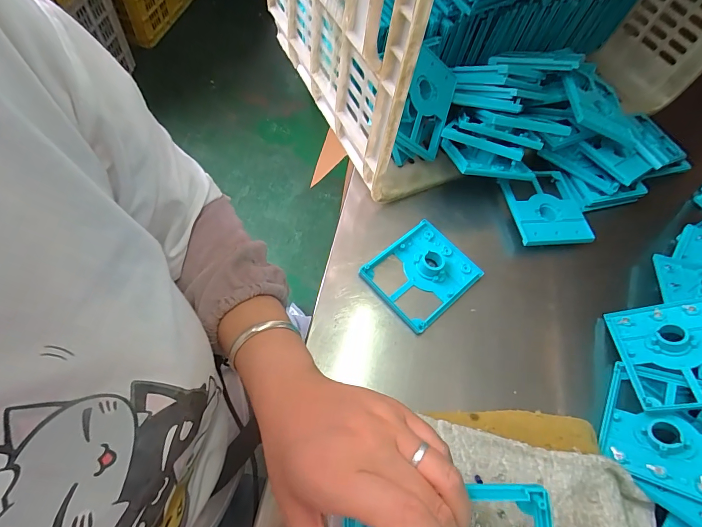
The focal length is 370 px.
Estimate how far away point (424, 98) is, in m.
0.445
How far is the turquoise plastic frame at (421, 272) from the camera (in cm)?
43.0
